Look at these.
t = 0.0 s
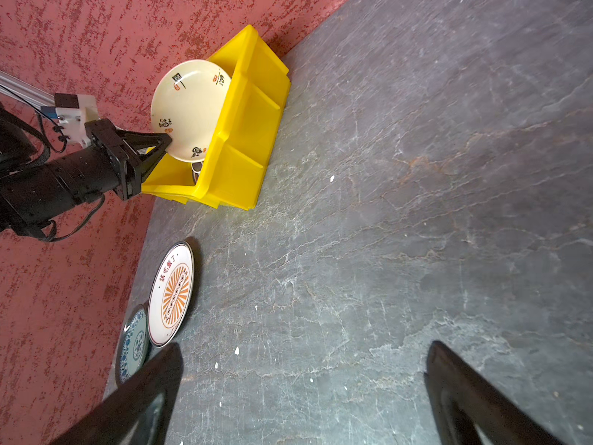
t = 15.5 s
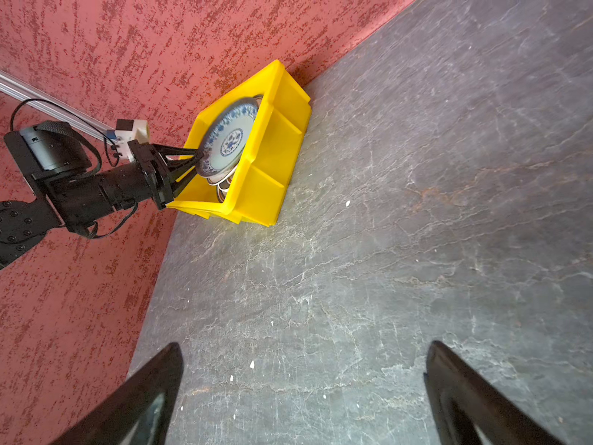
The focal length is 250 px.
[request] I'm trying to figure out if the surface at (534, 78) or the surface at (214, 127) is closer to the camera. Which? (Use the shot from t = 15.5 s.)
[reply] surface at (534, 78)
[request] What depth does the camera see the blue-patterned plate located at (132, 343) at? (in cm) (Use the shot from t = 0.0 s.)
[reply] 55.6
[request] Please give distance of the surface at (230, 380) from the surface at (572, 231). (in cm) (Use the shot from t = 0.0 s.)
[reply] 35.7
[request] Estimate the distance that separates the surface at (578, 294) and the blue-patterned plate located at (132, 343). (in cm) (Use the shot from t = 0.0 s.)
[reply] 69.6
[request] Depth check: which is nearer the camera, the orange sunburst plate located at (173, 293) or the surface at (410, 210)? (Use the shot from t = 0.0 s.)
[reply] surface at (410, 210)
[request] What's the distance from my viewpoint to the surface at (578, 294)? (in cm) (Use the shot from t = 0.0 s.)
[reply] 14.4
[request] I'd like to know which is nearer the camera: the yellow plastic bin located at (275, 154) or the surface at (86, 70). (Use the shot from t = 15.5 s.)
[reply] yellow plastic bin located at (275, 154)
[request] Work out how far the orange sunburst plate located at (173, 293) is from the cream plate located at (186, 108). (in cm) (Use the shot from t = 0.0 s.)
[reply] 32.3
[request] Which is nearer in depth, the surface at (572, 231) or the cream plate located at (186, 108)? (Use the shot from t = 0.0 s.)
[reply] surface at (572, 231)
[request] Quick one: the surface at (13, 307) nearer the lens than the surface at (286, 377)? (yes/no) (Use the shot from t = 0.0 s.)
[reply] No
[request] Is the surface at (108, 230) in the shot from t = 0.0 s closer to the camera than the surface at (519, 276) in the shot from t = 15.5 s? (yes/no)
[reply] No
